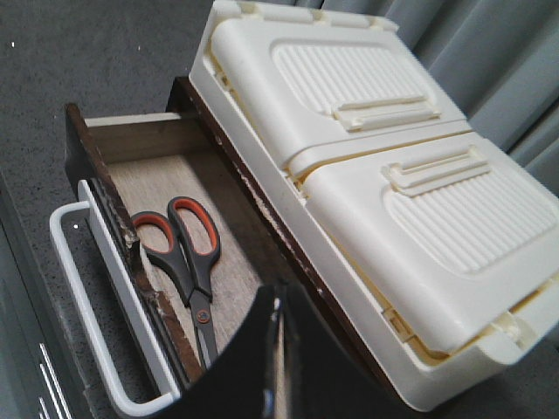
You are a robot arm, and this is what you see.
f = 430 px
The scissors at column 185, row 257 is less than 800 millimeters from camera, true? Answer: yes
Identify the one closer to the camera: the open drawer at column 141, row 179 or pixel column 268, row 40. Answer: pixel column 268, row 40
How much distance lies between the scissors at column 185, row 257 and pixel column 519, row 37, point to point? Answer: 591 millimeters
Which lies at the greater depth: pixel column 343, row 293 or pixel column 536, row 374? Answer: pixel column 536, row 374
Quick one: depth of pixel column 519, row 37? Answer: 642 millimeters
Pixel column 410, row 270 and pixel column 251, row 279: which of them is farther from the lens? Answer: pixel column 251, row 279
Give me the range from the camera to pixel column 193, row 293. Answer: 343 millimeters
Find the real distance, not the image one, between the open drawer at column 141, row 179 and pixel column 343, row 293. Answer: 224 millimeters
